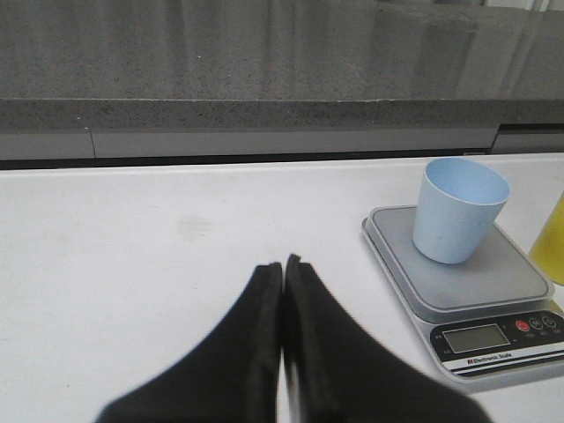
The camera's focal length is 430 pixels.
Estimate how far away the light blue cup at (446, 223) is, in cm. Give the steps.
Physical span ≈ 10.0 cm
Opposite edges: (429, 257), (477, 162)
Span in the image = √((477 - 429)² + (257 - 162)²) = 106 px
Distance from the camera = focal length · physical span / span in the image = 430 · 10.0 / 106 = 40.6 cm
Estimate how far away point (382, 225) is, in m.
0.461
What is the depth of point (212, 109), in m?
0.543
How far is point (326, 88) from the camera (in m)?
0.600
